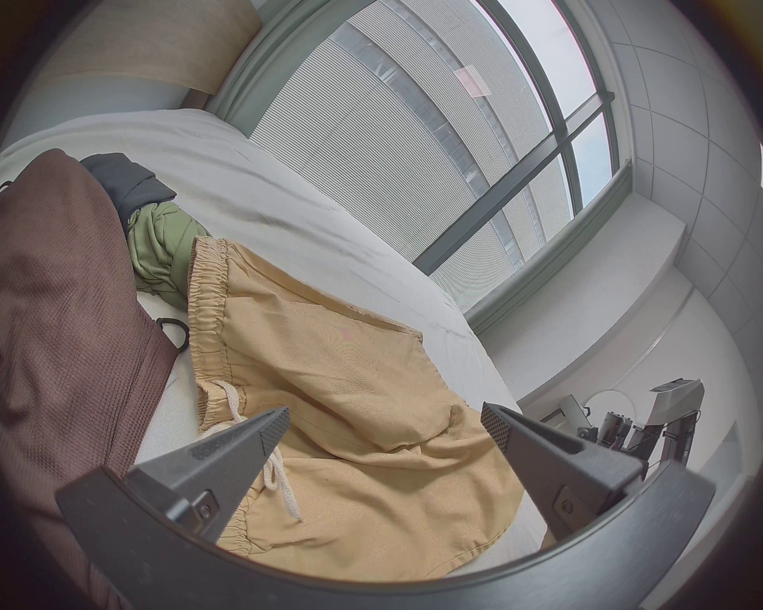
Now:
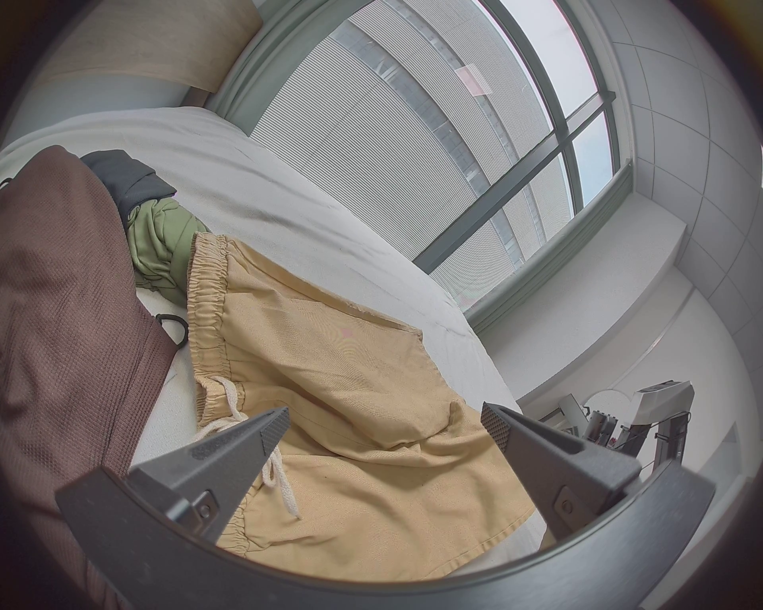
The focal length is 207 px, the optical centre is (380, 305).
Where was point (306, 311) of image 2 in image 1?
[306, 314]
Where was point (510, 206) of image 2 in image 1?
[509, 207]
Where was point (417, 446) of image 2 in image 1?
[418, 448]
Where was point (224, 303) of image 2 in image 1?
[225, 307]
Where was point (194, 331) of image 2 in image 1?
[194, 335]
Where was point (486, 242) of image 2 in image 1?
[486, 244]
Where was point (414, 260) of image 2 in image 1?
[413, 261]
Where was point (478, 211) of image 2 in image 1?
[477, 212]
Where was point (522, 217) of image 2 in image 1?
[522, 218]
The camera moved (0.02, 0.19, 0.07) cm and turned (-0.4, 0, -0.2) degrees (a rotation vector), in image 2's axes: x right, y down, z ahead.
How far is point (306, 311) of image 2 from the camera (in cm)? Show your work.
Same point in image 1: (306, 314)
Lens distortion: small
Without the rotation = (306, 314) rotated by (0.4, 0, 0.2) degrees = (306, 312)
Shift in y = 312 - 311 = 1 px, too small to triangulate
Depth: about 25.8 cm
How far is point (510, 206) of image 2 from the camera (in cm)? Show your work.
Same point in image 1: (509, 207)
Lens distortion: too large to triangulate
Depth: about 118.2 cm
